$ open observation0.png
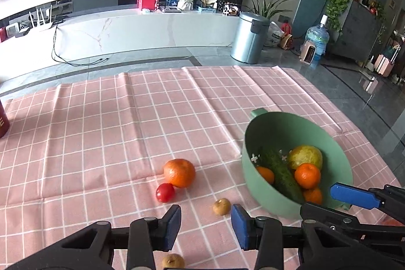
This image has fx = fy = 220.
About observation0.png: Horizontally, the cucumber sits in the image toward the right.
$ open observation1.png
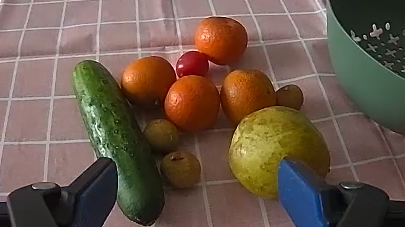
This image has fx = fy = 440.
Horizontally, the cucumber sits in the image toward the left.
